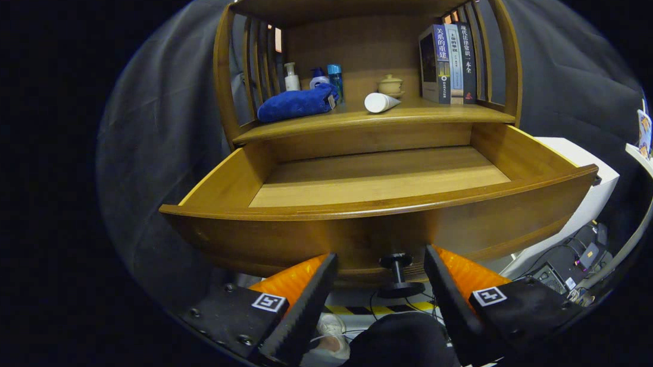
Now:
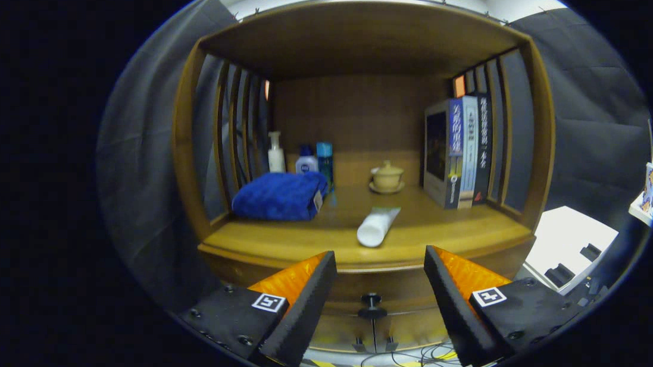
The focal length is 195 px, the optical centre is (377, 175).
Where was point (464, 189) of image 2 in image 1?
[454, 87]
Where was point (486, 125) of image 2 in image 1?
[467, 43]
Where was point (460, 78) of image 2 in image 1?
[448, 17]
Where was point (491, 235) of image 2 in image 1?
[476, 114]
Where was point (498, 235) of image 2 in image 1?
[482, 115]
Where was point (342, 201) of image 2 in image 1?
[352, 106]
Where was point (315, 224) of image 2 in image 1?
[331, 113]
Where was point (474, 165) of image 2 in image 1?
[460, 69]
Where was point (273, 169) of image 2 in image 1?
[290, 89]
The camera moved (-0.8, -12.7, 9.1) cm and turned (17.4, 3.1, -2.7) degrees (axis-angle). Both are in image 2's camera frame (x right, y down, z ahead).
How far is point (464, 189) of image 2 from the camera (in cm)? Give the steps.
Match in image 1: (454, 87)
Lens distortion: too large to triangulate
Depth ≈ 36.2 cm
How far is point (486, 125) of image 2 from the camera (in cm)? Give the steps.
Match in image 1: (467, 43)
Lens distortion: too large to triangulate
Depth ≈ 34.0 cm
